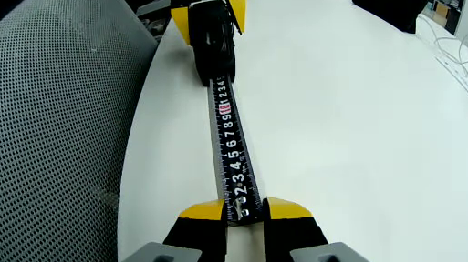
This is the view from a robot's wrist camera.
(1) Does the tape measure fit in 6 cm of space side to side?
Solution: yep
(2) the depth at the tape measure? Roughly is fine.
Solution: about 12 cm
